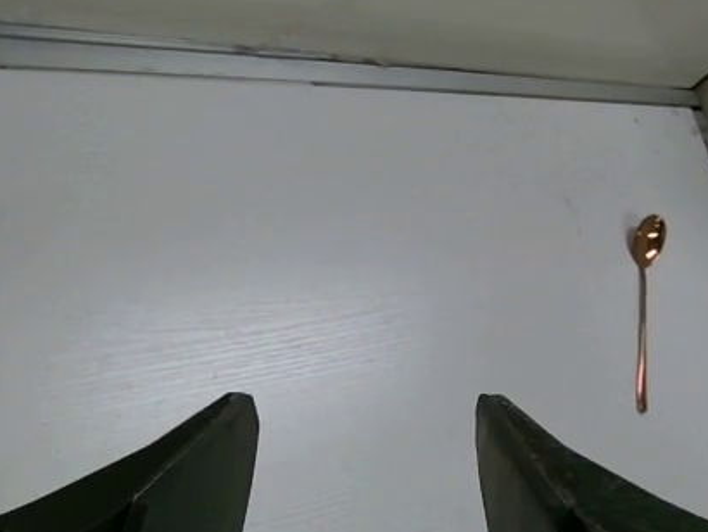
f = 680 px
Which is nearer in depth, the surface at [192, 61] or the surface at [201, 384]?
surface at [201, 384]
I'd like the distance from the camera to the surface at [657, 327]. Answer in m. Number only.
0.663
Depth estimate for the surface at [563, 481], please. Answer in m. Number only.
0.088
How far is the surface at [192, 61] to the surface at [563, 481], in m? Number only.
0.517
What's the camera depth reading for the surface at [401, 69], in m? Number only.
0.644
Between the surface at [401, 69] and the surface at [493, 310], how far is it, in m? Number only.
0.241
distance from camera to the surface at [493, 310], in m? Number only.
0.575
